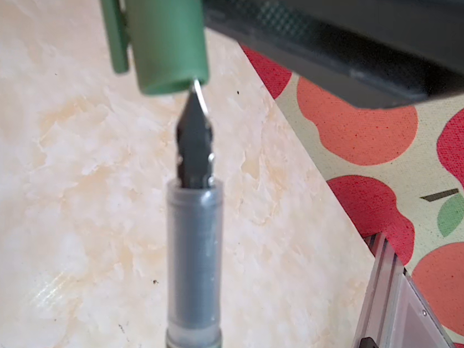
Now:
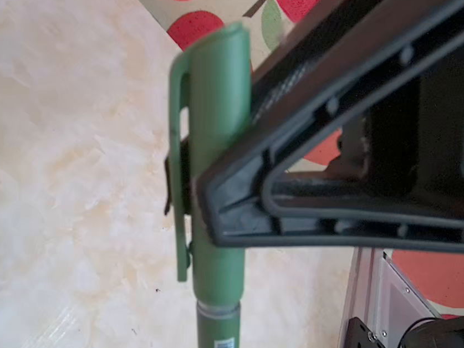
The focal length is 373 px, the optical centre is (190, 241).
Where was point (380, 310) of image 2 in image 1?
[394, 332]
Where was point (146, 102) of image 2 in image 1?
hidden
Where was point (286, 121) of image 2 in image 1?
moved
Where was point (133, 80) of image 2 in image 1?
hidden
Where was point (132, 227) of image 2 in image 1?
[134, 203]
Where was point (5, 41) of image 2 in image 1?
out of view
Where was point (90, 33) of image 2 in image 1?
out of view
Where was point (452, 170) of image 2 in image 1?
moved
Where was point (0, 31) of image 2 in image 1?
out of view
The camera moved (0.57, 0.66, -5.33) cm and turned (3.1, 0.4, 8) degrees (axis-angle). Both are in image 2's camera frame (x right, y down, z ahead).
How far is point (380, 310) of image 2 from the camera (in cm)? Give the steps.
Match in image 1: (394, 332)
Lens distortion: small, but non-square pixels can throw off triangulation
Depth by eye ≈ 56.3 cm
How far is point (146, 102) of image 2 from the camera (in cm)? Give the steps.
Match in image 1: hidden, so can't triangulate
Depth by eye ≈ 45.4 cm
